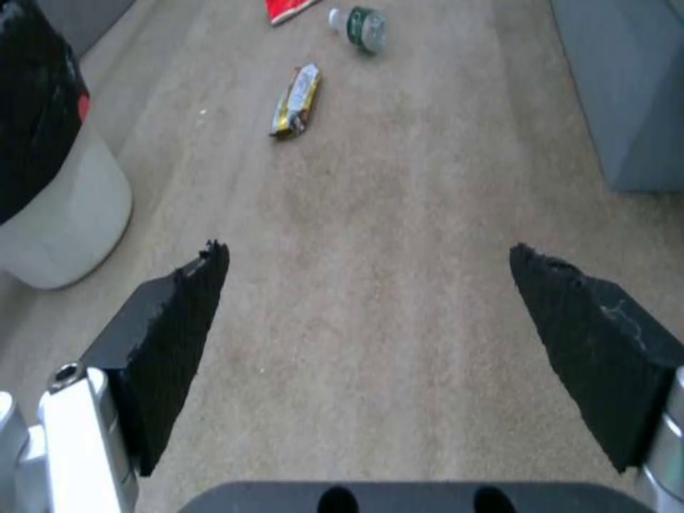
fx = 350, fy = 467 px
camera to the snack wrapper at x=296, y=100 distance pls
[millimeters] ~663 millimeters
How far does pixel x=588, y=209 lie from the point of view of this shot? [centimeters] ~46.9 centimeters
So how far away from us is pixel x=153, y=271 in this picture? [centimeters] ~55.8 centimeters
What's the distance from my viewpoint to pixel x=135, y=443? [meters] ~0.073 meters
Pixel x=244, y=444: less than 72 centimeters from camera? yes
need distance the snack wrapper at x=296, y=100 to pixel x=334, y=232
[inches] ~9.9 inches
